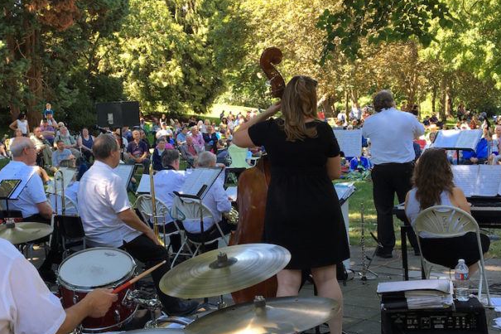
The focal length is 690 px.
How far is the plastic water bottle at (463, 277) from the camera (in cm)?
548.8
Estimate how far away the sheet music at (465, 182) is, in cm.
626.2
